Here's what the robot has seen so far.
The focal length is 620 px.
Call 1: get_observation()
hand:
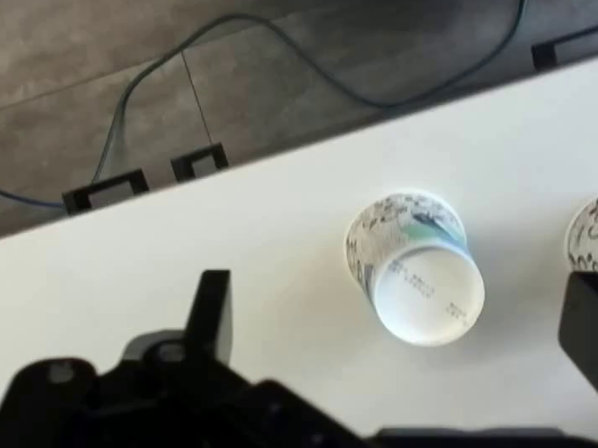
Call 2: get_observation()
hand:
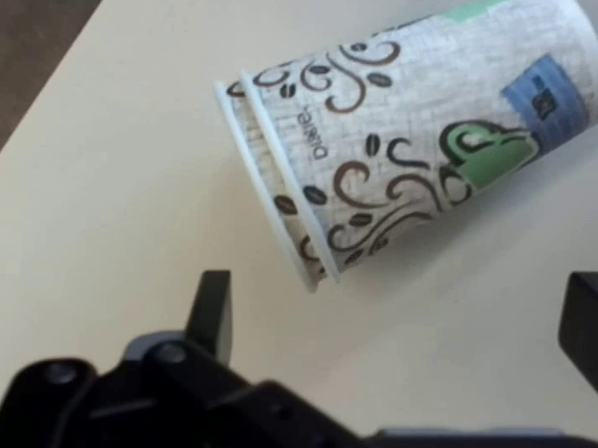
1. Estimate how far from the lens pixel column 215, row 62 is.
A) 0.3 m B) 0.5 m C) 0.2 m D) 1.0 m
A
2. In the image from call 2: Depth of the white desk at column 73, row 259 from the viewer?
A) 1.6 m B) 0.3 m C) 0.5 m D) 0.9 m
B
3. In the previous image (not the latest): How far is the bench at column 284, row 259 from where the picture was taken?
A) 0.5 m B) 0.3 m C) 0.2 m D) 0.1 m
A
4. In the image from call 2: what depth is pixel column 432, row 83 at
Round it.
0.2 m
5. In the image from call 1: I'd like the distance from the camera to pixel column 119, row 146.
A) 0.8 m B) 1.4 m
B
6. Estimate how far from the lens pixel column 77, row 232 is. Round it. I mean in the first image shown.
0.5 m
